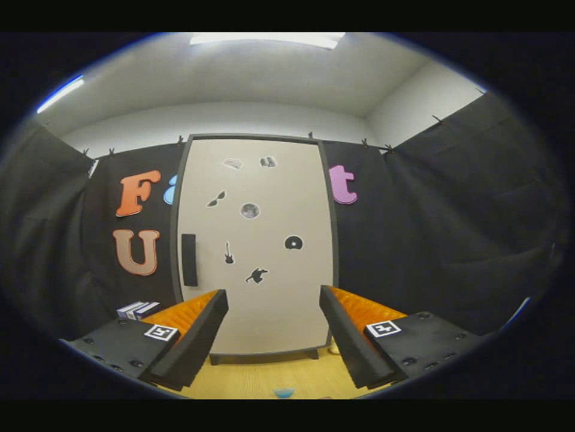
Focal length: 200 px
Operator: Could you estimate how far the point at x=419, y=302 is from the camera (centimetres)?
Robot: Estimated at 84.5 centimetres.
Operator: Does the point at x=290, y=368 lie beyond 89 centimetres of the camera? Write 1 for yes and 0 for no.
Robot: 0
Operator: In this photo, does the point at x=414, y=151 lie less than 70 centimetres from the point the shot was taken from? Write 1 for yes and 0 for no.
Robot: 0
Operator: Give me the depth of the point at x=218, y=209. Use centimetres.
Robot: That's 45.2 centimetres.
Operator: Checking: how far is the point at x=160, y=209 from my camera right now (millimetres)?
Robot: Looks like 899 millimetres.
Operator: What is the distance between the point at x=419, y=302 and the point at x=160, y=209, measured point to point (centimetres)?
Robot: roughly 159.1 centimetres
